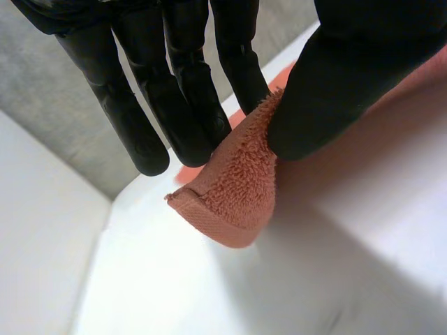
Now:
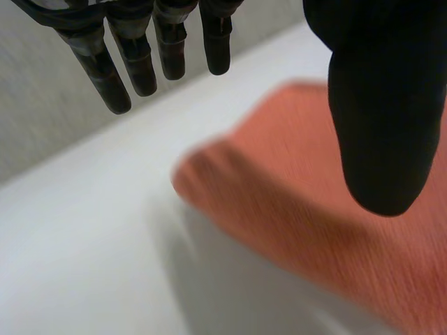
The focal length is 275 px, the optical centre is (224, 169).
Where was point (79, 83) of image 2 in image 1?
[210, 66]
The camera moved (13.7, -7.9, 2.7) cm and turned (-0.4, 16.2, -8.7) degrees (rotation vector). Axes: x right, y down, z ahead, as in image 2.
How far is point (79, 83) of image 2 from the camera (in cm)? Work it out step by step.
Same point in image 1: (210, 66)
Lens distortion: small
Without the rotation = (210, 66) rotated by (0.4, -16.2, 8.7) degrees = (146, 52)
Disparity in x = 146 − 79 = 67 px
Pixels from centre = 146 − 224 = -78 px
Depth = (focal length × move right − pixels from centre × move ahead) / disparity = (275 × 13.7 − (-78) × 2.7) / 67 = (3767.5 − (-210.6)) / 67 = 3978.1 / 67 = 59.4 cm
